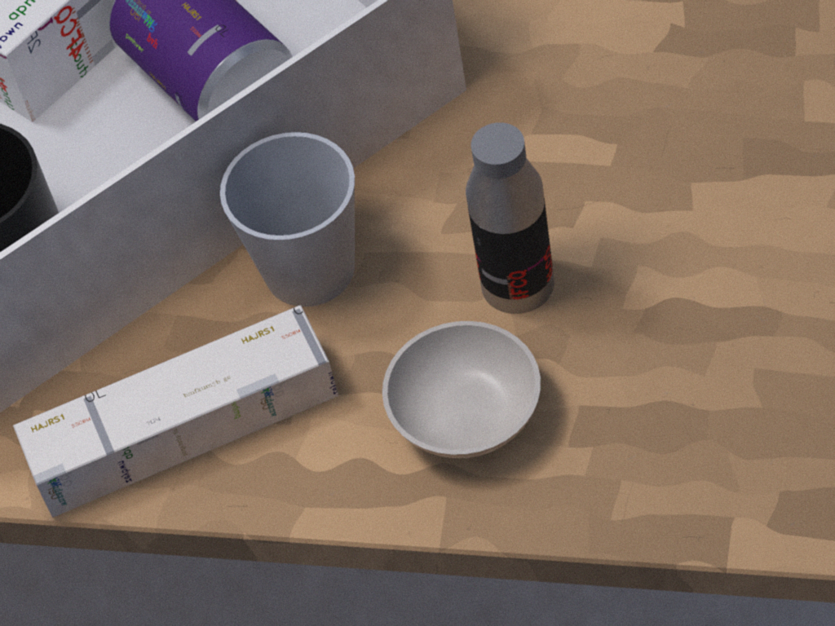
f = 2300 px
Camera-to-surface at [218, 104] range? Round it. 1.4 m
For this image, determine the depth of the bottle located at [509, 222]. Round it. 1.3 m
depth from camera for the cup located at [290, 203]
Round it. 1.4 m
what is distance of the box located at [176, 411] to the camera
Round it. 1.3 m
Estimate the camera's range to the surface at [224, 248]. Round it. 1.4 m
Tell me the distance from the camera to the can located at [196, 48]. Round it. 1.4 m
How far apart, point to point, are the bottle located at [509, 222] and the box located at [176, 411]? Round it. 0.2 m
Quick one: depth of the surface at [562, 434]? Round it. 1.3 m
